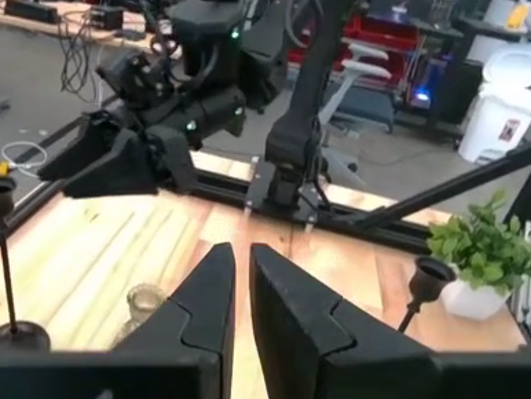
Identify whether the end effector should move up or down in the wrist image to point at the black candle stick holder at (21, 336). Down
